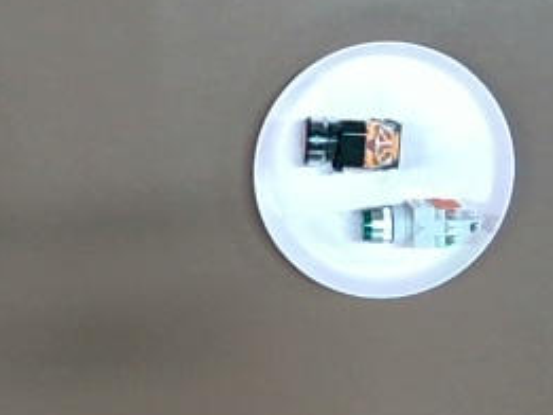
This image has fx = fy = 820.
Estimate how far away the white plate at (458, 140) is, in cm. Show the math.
Actual size ≈ 18.5 cm
Edges: (255, 170), (513, 170)
Size in pixels = 513 - 255 = 258 px
Distance from the camera = focal length × actual size / size in pixels = 820 × 18.5 / 258 = 58.8 cm
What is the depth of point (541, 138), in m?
0.59
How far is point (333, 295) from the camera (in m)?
0.62
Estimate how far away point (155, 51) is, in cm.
60.1
